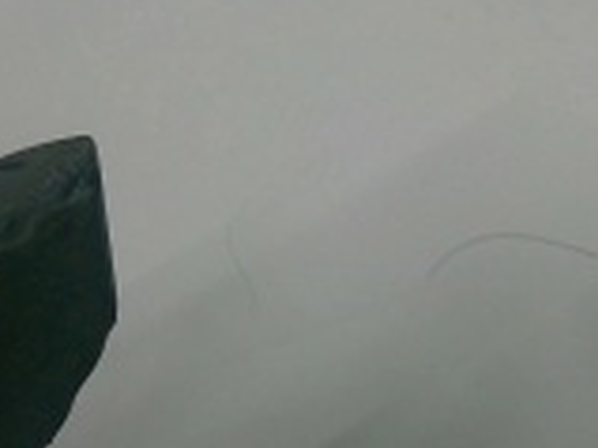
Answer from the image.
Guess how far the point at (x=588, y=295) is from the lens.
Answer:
13.5 centimetres
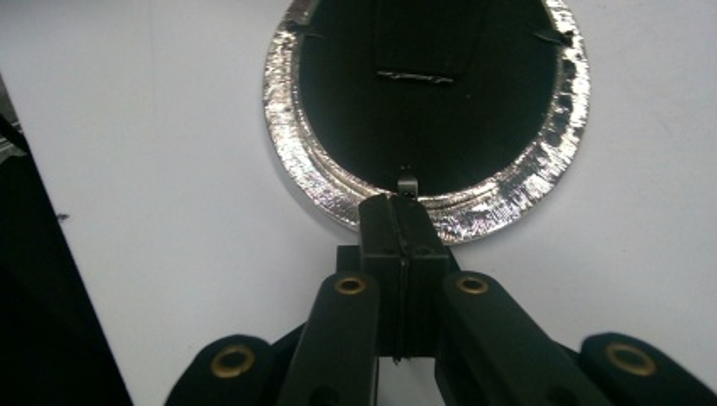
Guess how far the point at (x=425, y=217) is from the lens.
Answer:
9.0 centimetres
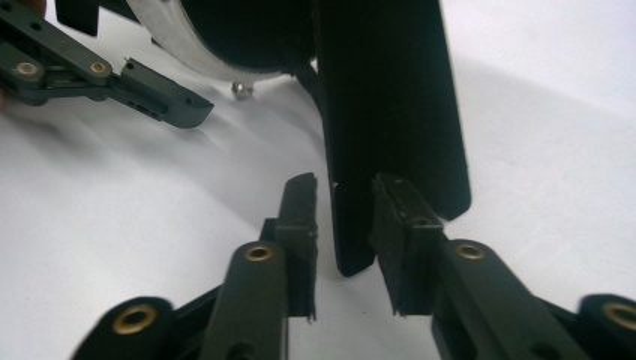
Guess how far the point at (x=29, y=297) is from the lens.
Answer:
12.9 centimetres
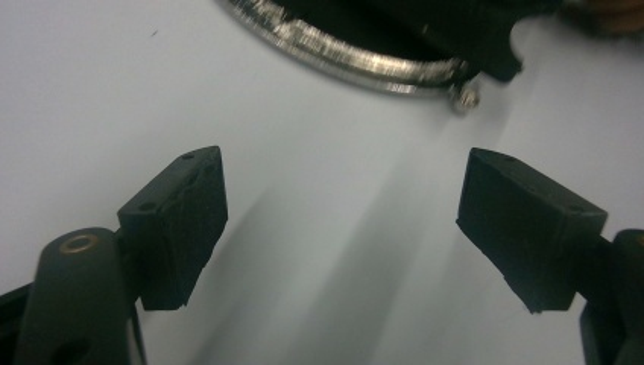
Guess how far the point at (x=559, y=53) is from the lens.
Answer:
20.7 centimetres
